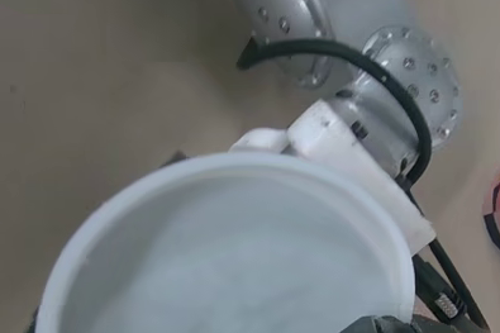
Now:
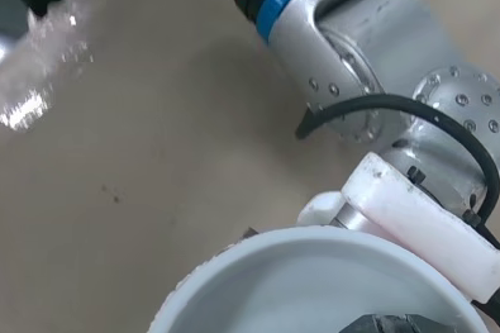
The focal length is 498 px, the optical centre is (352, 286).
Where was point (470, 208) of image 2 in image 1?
[400, 171]
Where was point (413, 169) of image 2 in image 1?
[357, 124]
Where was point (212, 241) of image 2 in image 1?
[137, 163]
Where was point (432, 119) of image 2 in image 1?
[379, 78]
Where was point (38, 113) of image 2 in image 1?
out of view
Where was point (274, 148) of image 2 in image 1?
[208, 72]
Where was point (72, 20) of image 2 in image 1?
out of view
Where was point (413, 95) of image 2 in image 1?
[363, 49]
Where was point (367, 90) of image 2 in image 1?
[319, 34]
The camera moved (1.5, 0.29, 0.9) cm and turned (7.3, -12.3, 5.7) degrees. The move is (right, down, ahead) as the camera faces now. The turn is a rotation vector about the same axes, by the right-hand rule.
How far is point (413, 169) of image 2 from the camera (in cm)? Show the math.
Same point in image 1: (357, 124)
Lens distortion: small
With the camera's turn undone = (357, 124) rotated by (-7.3, 12.3, -5.7) degrees = (451, 184)
Parallax in x = 451 - 413 = 38 px
Pixels from centre = 451 - 352 = 99 px
Depth = (focal length * move right - pixels from centre * move ahead) / parallax = (498 * 1.5 - 99 * 0.9) / 38 = (747 - 89.1) / 38 = 657.9 / 38 = 17.3 cm
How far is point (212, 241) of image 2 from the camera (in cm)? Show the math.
Same point in image 1: (137, 163)
Lens distortion: small
With the camera's turn undone = (137, 163) rotated by (-7.3, 12.3, -5.7) degrees = (251, 249)
Parallax in x = 251 - 212 = 39 px
Pixels from centre = 251 - 352 = -101 px
Depth = (focal length * move right - pixels from centre * move ahead) / parallax = (498 * 1.5 - (-101) * 0.9) / 39 = (747 - (-90.9)) / 39 = 837.9 / 39 = 21.5 cm
